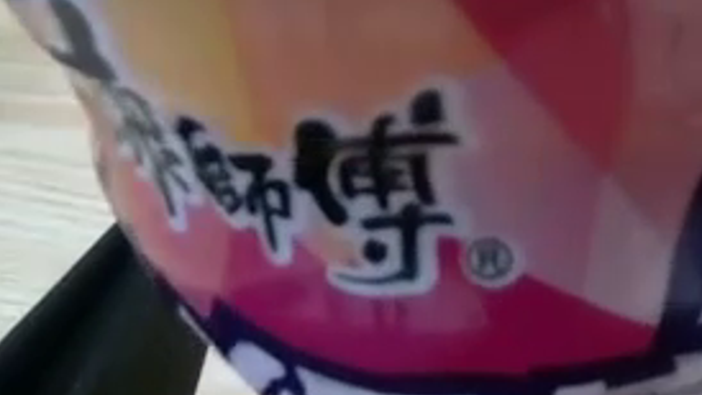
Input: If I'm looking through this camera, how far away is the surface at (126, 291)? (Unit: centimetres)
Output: 9.9
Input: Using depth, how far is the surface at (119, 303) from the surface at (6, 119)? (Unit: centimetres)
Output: 24.1
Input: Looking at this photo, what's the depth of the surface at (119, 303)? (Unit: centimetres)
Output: 9.7
